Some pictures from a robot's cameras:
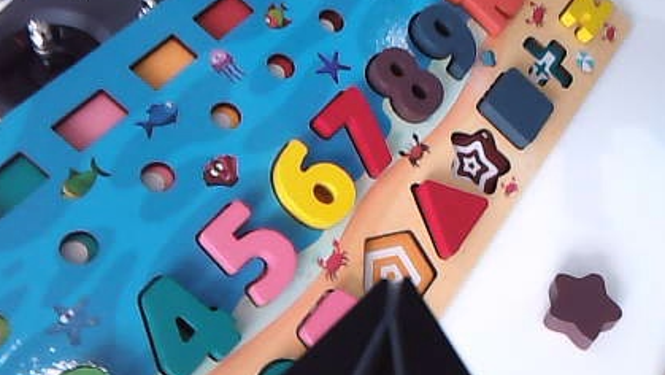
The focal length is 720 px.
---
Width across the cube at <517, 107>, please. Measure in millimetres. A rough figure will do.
roughly 33 millimetres
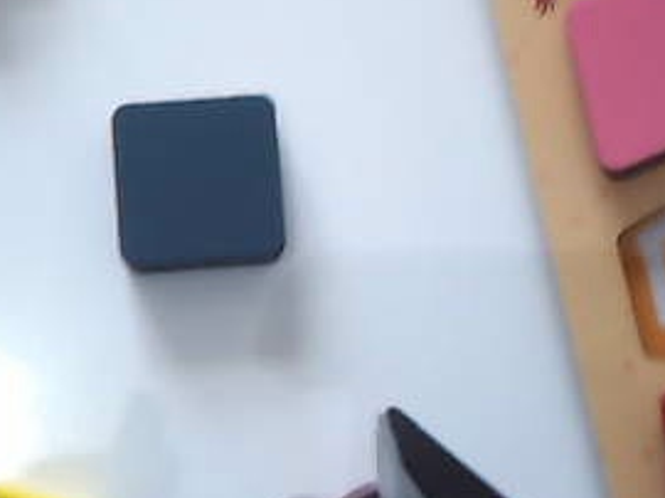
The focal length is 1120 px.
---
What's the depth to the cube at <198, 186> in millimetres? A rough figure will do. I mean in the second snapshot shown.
roughly 233 millimetres
